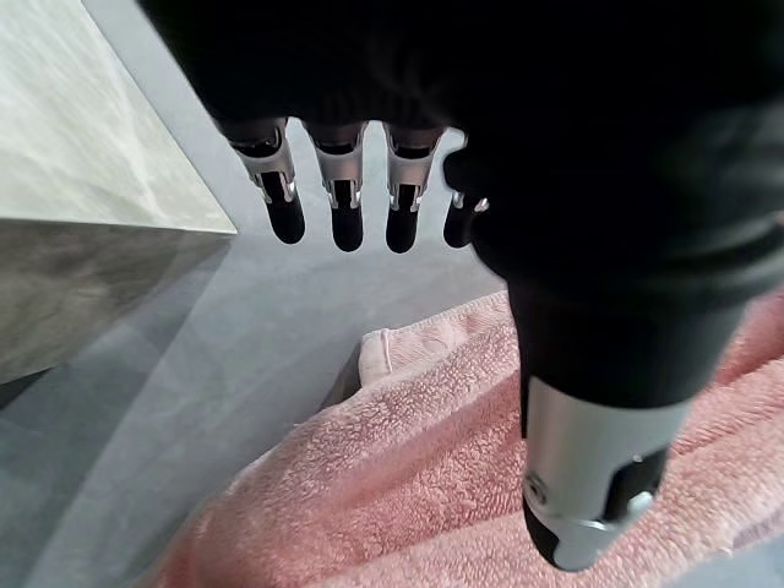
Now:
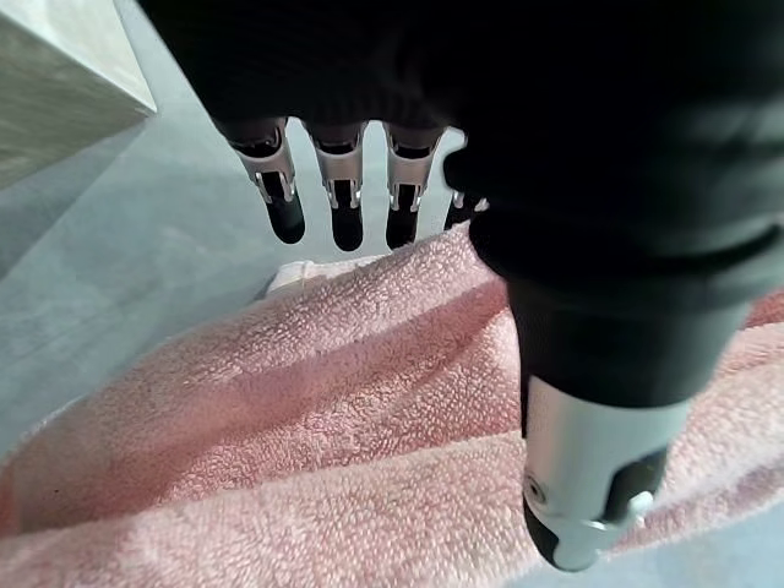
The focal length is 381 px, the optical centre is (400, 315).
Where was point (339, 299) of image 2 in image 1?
[437, 389]
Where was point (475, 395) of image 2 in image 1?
hidden
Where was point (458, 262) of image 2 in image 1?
hidden
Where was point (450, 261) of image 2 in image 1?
hidden
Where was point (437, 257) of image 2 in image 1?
[507, 340]
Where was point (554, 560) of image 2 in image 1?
on the gripper
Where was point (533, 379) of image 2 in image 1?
on the gripper
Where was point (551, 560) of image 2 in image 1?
on the gripper
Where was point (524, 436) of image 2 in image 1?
on the gripper
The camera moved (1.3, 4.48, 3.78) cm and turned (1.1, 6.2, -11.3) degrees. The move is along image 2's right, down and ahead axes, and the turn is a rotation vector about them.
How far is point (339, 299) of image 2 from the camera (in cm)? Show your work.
Same point in image 1: (437, 389)
Lens distortion: small
Without the rotation = (437, 389) rotated by (-1.1, -6.2, 11.3) degrees = (380, 398)
Disparity in y = 398 - 299 = 99 px
Pixels from centre = 398 - 315 = 83 px
Depth = (focal length * move down - pixels from centre * move ahead) / disparity = (381 * 4.48 - 83 * 3.78) / 99 = (1706.88 - 313.74) / 99 = 1393.14 / 99 = 14.1 cm
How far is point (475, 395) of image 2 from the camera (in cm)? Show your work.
Same point in image 1: hidden, so can't triangulate
Estimated depth ≈ 13.7 cm
